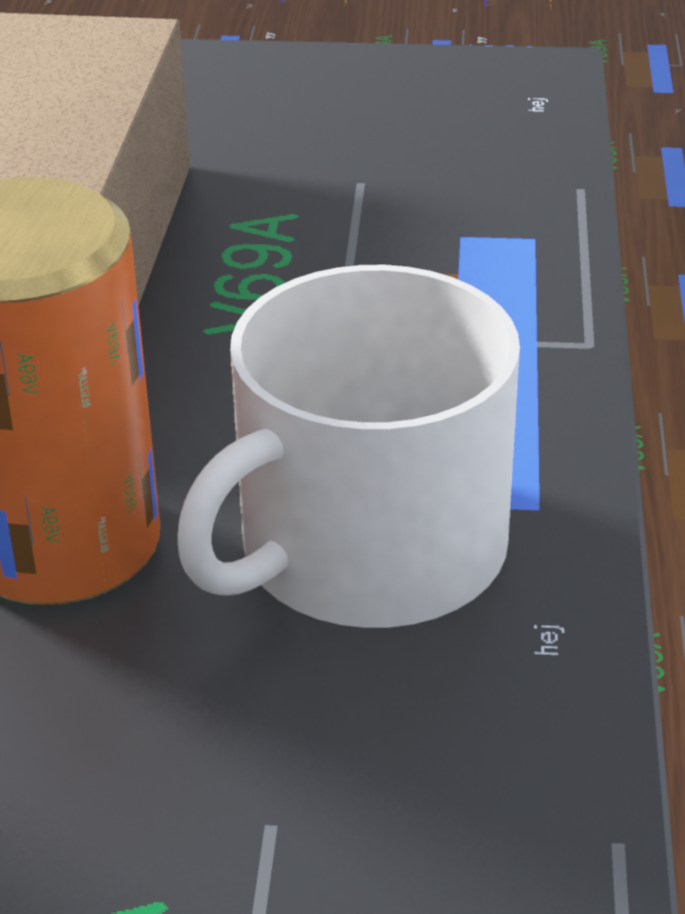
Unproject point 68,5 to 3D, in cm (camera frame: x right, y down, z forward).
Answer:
(-46.8, -77.0, 301.0)

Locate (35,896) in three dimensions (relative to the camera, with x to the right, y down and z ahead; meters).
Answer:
(-0.082, 0.118, 0.472)

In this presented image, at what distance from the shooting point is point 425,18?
2951 mm

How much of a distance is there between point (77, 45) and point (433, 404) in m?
0.241

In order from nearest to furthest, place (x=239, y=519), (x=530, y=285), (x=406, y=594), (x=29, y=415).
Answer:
(x=29, y=415), (x=406, y=594), (x=239, y=519), (x=530, y=285)

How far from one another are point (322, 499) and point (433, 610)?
57 mm

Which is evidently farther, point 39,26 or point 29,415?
point 39,26

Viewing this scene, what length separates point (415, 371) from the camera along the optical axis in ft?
1.942

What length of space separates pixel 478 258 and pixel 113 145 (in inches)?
6.29

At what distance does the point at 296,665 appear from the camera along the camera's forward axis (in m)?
0.539

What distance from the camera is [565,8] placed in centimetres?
297.5

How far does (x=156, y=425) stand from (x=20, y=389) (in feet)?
0.440

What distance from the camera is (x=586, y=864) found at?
0.478 m

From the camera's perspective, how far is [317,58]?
0.870m

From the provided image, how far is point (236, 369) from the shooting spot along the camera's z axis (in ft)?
1.730

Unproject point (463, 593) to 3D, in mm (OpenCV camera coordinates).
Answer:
(38, 43, 556)

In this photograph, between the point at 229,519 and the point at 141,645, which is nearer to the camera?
the point at 141,645

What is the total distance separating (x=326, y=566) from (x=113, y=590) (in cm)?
7.5

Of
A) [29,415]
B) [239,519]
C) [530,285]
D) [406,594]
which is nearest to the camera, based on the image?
[29,415]

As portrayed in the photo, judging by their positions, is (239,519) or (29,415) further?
(239,519)

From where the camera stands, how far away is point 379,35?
2.902 meters

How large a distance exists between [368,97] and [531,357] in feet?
0.734

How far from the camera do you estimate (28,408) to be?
0.509 meters
